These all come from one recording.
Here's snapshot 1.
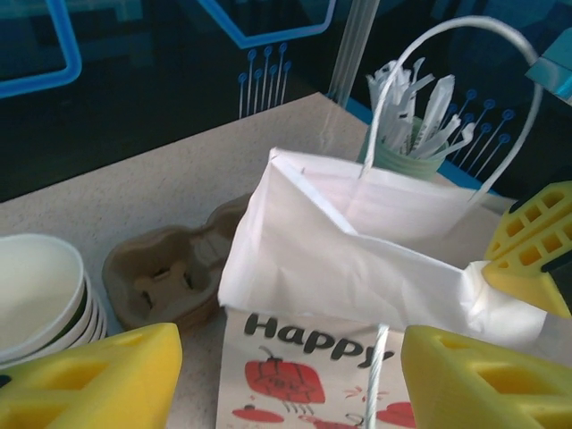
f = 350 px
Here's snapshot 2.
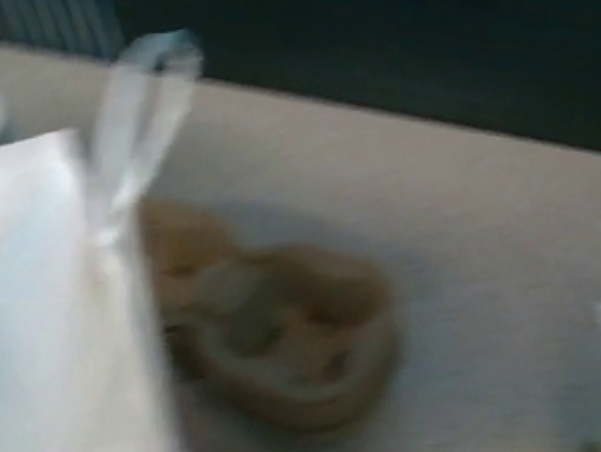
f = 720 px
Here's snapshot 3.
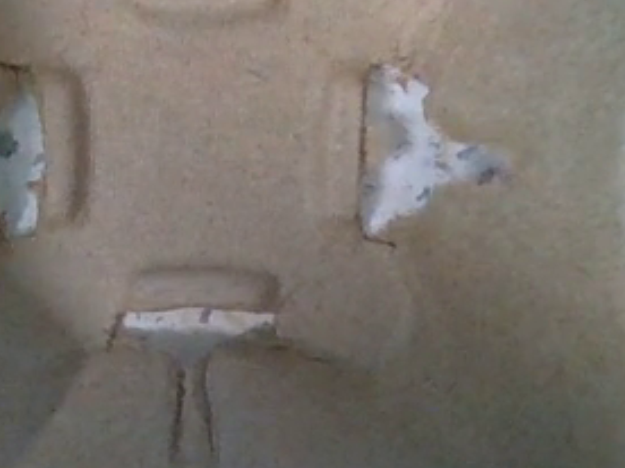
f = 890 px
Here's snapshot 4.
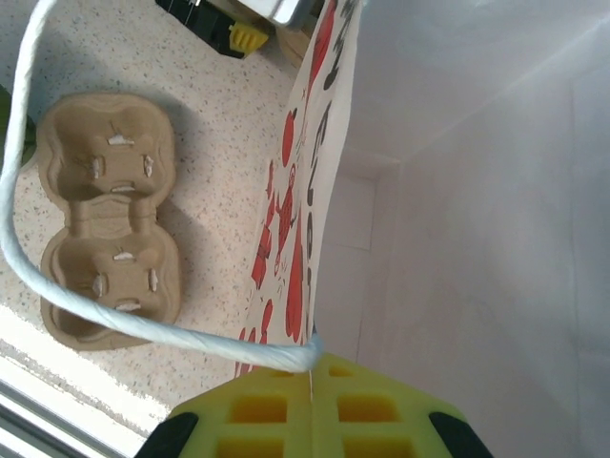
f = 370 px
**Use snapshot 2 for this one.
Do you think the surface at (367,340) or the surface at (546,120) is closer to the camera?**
The surface at (367,340), by the look of it.

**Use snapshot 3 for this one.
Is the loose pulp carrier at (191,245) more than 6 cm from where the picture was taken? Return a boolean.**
true

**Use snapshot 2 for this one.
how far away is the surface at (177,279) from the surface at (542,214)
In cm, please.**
That's roughly 29.3 cm.

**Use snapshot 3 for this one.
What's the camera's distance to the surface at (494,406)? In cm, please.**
Depth: 9.9 cm.

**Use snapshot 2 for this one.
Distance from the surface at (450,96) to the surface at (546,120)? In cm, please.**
~8.6 cm

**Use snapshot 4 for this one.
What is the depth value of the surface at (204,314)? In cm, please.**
It's 35.0 cm away.

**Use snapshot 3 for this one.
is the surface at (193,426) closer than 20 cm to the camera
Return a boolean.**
true

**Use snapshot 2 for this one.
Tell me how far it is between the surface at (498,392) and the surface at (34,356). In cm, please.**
Close to 32.7 cm.

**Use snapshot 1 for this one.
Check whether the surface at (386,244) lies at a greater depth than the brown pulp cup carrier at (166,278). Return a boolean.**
false

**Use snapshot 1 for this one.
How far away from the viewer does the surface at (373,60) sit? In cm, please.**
Maybe 75.0 cm.

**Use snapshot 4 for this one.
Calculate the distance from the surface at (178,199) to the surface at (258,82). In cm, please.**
They're about 14.9 cm apart.

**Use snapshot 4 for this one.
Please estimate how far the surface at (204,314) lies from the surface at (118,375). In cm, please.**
Straight line: 8.9 cm.

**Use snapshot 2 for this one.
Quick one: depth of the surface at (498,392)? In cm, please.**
It's roughly 47.4 cm from the lens.

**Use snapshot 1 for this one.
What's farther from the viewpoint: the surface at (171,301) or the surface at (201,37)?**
The surface at (201,37) is further.

